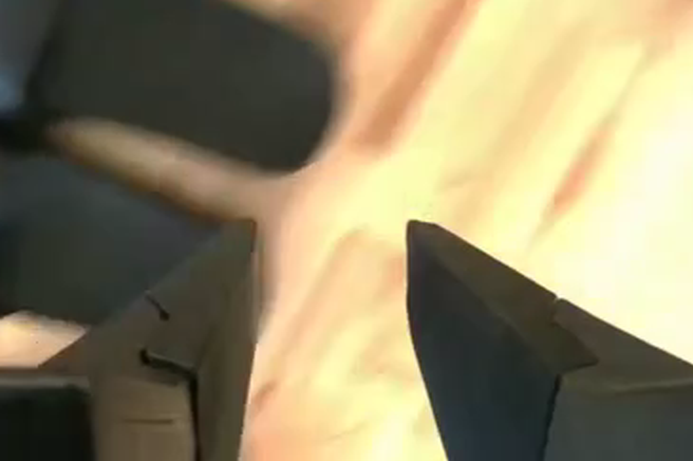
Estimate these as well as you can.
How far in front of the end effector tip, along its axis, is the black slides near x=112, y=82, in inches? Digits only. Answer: 8.1
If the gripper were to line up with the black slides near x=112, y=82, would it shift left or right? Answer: left
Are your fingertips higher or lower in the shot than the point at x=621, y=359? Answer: higher
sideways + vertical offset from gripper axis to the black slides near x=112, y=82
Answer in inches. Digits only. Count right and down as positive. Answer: -3.8, 0.8
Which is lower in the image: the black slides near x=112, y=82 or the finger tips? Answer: the finger tips
